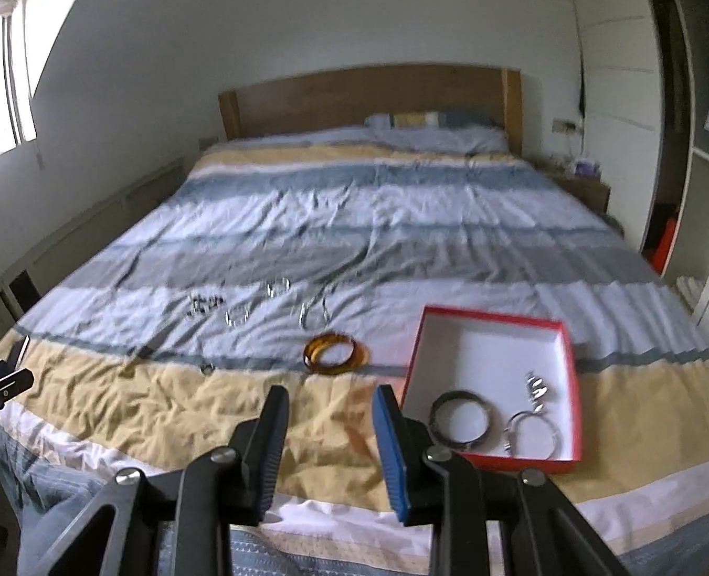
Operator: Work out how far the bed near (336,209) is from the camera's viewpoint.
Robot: It's about 88.4 centimetres away.
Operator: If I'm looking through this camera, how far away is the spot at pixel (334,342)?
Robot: The depth is 45.3 centimetres.
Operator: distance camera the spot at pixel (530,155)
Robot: Approximately 170.4 centimetres.
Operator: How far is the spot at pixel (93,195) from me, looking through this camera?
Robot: It's 128.3 centimetres away.
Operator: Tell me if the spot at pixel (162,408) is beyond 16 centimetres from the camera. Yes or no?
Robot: yes
